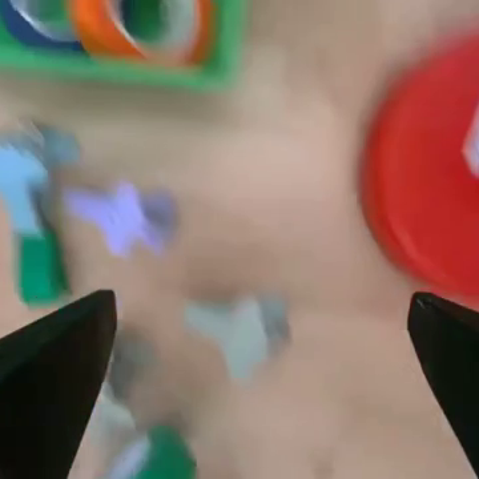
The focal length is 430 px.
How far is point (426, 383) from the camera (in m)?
0.241
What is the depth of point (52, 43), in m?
0.200
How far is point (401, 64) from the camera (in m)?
0.232
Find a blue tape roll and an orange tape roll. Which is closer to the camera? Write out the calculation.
Blue tape roll: at (23, 31), depth ≈ 20.1 cm
Orange tape roll: at (177, 45), depth ≈ 17.2 cm
Compare the depths: 17.2 < 20.1
Answer: orange tape roll
